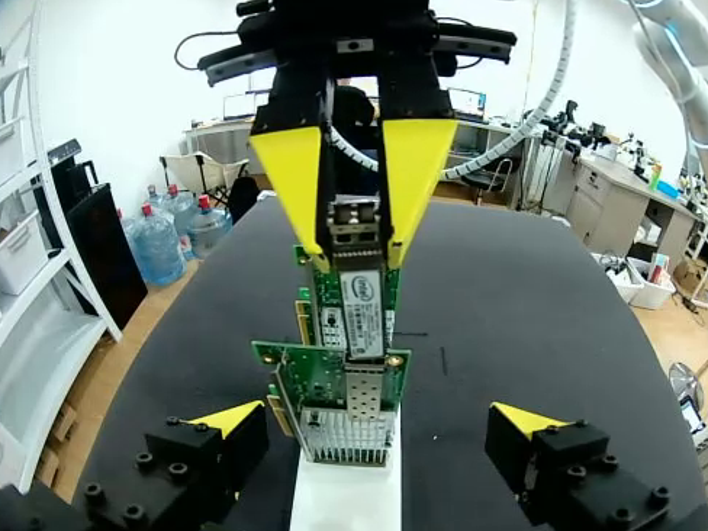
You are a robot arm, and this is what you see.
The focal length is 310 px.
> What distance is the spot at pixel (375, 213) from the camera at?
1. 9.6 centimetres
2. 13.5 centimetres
1
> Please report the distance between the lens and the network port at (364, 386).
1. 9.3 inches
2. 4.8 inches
2
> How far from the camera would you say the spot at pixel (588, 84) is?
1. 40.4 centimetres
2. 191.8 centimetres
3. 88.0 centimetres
2
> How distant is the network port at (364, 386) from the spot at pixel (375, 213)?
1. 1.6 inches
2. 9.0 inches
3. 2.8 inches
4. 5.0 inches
3
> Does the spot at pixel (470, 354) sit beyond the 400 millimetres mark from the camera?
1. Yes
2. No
2
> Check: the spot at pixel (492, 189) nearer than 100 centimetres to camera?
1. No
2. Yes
1
